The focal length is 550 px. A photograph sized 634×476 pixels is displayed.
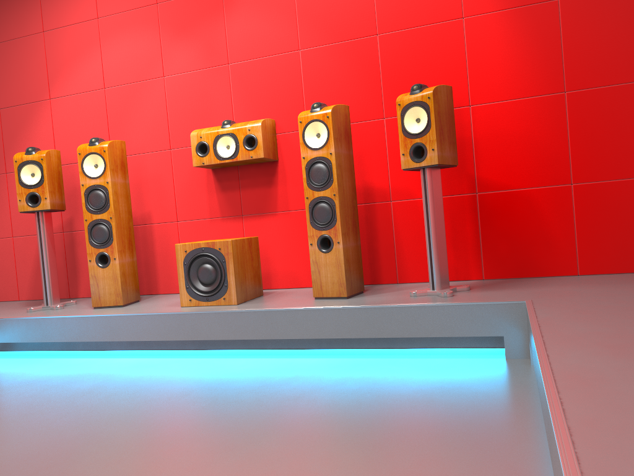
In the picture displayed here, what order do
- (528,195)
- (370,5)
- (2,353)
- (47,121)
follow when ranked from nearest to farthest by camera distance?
(528,195), (370,5), (2,353), (47,121)

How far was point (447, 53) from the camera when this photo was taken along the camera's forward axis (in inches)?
125

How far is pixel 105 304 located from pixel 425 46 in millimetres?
2463

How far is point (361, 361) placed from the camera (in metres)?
2.57

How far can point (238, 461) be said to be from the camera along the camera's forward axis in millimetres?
1578

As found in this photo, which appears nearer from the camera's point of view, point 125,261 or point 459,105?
point 459,105

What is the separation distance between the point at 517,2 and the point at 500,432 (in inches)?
94.9

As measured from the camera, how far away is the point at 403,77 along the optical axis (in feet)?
10.7

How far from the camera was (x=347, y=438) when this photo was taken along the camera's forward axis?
1.67m

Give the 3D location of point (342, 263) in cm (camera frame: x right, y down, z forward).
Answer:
(13, 13, 287)

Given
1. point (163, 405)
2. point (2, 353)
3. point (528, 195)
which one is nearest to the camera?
point (163, 405)

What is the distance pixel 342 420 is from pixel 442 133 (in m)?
1.52

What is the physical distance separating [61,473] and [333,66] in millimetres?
2635

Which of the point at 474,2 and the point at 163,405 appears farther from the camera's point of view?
the point at 474,2

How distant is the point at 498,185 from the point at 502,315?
3.25 ft

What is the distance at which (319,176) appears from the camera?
2892 mm

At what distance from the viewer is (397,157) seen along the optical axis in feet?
10.8

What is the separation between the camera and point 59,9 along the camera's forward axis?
13.2 feet

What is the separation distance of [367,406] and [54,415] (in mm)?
1229

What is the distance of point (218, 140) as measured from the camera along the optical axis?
11.2 ft

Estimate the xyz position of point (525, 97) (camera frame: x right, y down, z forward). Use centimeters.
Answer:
(116, -78, 304)

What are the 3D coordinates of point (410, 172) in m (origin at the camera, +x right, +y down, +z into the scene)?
(0.56, -0.39, 3.27)

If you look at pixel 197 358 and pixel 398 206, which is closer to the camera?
pixel 197 358
